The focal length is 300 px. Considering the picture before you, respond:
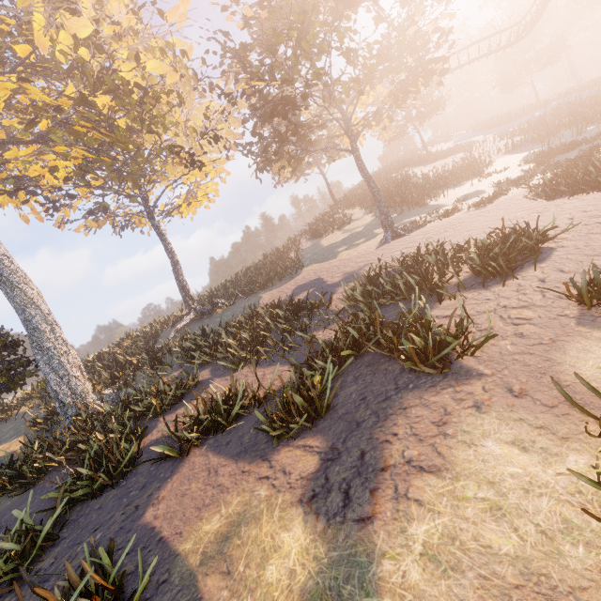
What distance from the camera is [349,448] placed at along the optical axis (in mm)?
5242

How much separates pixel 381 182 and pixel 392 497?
37730 mm

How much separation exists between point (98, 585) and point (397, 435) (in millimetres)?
4898

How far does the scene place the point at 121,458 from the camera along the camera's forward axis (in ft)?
25.8

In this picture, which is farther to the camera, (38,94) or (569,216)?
(38,94)

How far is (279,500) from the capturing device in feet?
15.9

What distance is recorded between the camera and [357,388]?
6.80 m

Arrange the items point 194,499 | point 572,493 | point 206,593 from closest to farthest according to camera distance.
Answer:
point 572,493, point 206,593, point 194,499

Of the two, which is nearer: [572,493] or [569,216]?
[572,493]

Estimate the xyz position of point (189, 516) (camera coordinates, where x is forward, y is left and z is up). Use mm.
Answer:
(5340, 1977, -3846)

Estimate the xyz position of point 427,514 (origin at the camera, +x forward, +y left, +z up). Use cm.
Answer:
(379, -160, -269)

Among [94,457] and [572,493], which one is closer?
[572,493]

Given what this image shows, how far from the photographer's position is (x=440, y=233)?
16609 millimetres

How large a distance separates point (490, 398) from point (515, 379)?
0.65 metres

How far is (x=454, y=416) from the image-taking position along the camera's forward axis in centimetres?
504

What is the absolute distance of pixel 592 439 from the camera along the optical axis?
396 centimetres

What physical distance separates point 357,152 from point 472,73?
57.5 metres

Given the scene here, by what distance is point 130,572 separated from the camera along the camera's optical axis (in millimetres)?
4773

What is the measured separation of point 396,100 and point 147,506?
22.9m

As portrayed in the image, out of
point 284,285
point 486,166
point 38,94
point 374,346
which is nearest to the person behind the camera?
point 374,346

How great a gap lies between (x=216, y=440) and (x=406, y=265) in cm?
1092

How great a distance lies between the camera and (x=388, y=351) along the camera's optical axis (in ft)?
25.2

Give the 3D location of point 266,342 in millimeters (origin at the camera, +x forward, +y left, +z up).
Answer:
(11898, 1357, -1655)
